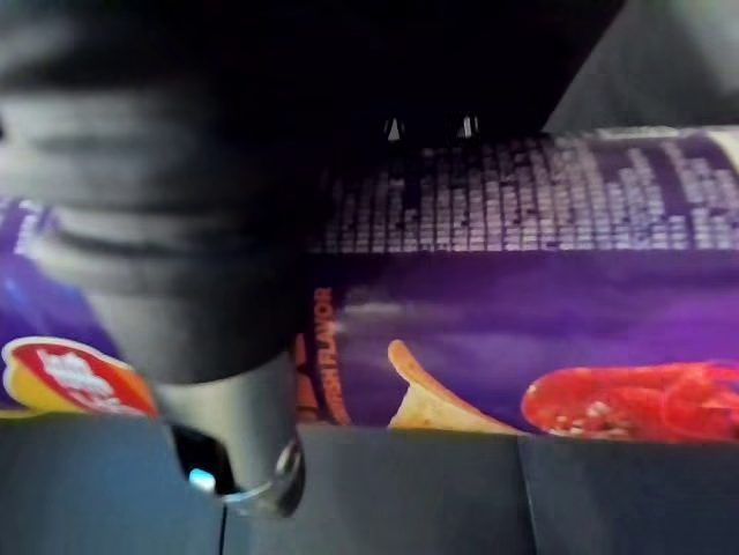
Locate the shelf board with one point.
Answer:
(462, 497)

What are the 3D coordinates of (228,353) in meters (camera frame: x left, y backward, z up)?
(0.022, -0.059, -0.010)

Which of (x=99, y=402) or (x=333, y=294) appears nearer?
(x=333, y=294)

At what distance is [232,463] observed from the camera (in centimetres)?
7.0

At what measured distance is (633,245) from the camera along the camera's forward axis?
0.207 feet

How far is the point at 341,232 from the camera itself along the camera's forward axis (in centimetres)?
7.2

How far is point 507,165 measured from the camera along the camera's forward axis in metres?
0.07

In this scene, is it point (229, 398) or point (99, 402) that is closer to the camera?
point (229, 398)

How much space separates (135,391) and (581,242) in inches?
4.11

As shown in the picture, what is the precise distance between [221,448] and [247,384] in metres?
0.02

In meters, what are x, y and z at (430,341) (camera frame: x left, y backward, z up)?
(-0.014, -0.071, -0.010)

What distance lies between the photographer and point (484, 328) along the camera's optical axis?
6.8cm

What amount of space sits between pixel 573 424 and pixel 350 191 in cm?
7.0

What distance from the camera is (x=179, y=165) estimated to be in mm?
43

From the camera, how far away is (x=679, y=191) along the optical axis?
6.6 centimetres

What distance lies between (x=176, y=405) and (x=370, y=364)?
3.8 centimetres

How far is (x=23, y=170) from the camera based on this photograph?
4.5 cm

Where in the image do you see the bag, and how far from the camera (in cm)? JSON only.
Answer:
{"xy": [521, 347], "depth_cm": 6.9}

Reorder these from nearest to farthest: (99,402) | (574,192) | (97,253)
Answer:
(97,253), (574,192), (99,402)
